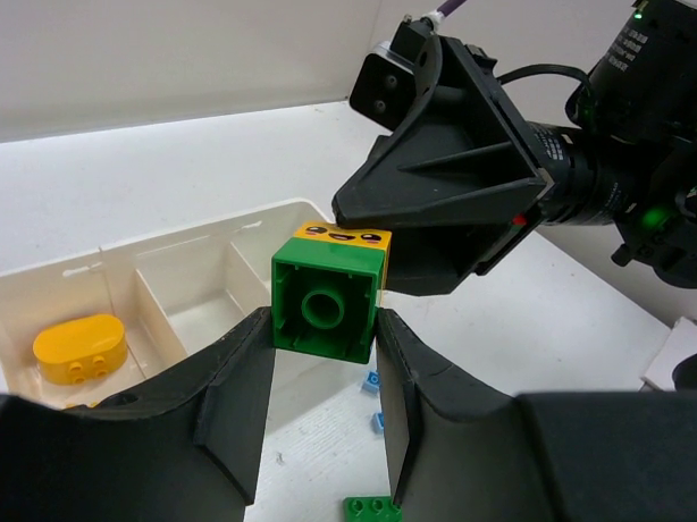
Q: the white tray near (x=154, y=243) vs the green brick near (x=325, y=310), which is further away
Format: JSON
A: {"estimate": "white tray"}
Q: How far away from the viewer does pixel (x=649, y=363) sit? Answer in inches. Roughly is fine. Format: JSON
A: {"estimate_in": 22}
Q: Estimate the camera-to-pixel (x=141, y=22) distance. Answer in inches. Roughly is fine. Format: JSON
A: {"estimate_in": 23}
